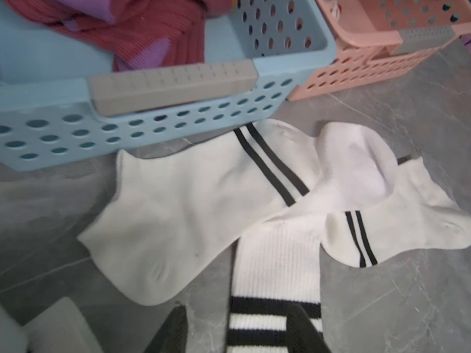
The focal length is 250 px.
In the direction the gripper is pointing, how far off is the pink basket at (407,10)?
approximately 11.4 inches
In the direction the gripper is pointing, how far off is the white sock at (190,199)?
approximately 3.7 inches
which way to nudge the arm for the pink basket, left or right
right
For alignment with the white sock at (190,199), would you move the gripper left or right?
left
in gripper frame, up/down to the pink basket?
up by 4.8 inches
